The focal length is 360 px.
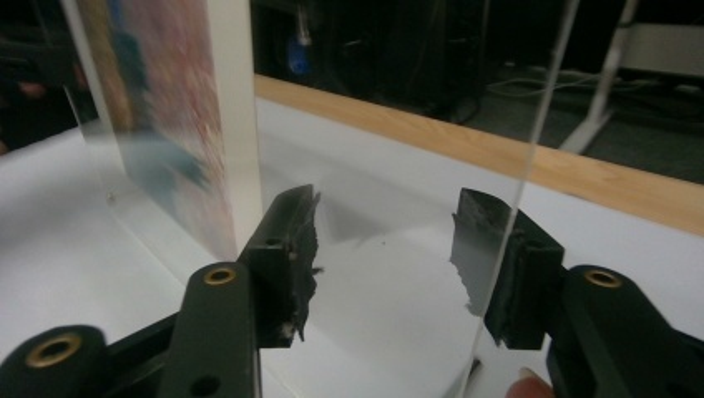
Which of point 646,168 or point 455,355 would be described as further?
point 646,168

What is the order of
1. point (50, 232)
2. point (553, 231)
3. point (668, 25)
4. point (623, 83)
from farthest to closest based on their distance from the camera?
point (623, 83) → point (668, 25) → point (50, 232) → point (553, 231)

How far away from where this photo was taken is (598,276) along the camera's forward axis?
69 mm

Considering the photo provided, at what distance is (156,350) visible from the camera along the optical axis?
0.063m

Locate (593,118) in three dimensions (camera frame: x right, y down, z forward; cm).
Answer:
(96.9, -32.0, 143.3)

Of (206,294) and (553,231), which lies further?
(553,231)

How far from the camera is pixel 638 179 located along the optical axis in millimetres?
299

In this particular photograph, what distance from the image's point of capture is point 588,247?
0.228 metres

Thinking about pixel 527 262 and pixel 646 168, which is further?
pixel 646 168

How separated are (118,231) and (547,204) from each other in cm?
34.4

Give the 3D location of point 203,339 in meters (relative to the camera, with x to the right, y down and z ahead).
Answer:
(-0.022, 0.021, 0.053)

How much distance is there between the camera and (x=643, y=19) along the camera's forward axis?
49.00 inches

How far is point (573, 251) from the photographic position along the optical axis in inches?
8.96

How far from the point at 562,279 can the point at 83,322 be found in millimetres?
276

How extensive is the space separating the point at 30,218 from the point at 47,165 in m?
0.115

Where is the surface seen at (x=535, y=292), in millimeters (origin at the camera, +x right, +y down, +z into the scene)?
(39, 20, 76)

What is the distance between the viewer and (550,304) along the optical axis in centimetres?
7.5

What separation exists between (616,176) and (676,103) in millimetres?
1690

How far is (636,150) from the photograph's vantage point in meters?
1.312

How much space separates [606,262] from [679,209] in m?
0.109

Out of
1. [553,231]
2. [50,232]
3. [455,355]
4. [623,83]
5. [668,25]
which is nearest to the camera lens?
[455,355]

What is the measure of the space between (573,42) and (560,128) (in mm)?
501

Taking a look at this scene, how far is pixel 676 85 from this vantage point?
160.5 centimetres
